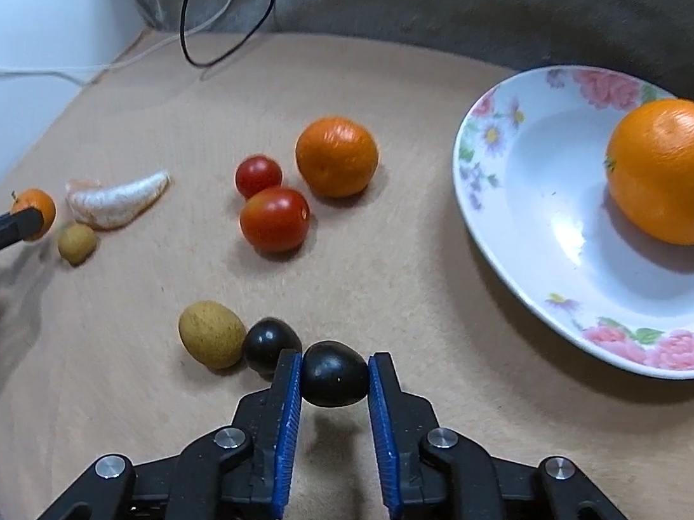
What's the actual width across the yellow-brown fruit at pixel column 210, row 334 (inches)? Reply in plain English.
A grasp on the yellow-brown fruit at pixel column 210, row 334 requires a jaw opening of about 1.2in.
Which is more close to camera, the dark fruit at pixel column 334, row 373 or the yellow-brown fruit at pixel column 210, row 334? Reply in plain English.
Looking at the dark fruit at pixel column 334, row 373 and the yellow-brown fruit at pixel column 210, row 334, the camera sits closer to the dark fruit.
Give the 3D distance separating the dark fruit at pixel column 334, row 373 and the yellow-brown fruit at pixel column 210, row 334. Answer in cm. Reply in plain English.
The real-world distance between the dark fruit at pixel column 334, row 373 and the yellow-brown fruit at pixel column 210, row 334 is approximately 6.1cm.
